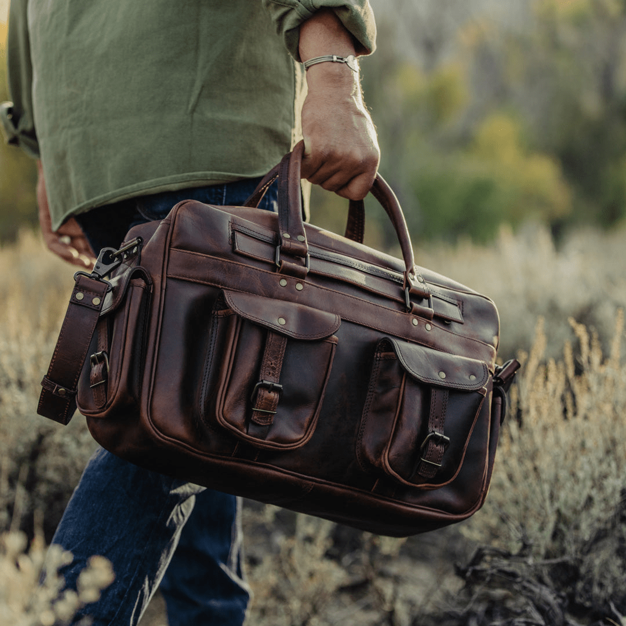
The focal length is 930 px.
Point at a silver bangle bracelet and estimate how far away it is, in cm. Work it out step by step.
Location: (334, 60)
Edges: (305, 61), (357, 62)
Apparent size = √((357 - 305)² + (62 - 61)²) = 52 px
True size ≈ 6.2 cm
Distance = focal length × true size / apparent size = 930 × 6.2 / 52 = 110.9 cm
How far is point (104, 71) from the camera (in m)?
1.127
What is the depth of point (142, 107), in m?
1.123
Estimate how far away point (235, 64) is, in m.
1.129
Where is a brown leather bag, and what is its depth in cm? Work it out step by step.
Location: (286, 362)
Edges: (72, 306), (500, 419)
Apparent size = √((500 - 72)² + (419 - 306)²) = 443 px
True size ≈ 50.4 cm
Distance = focal length × true size / apparent size = 930 × 50.4 / 443 = 105.8 cm
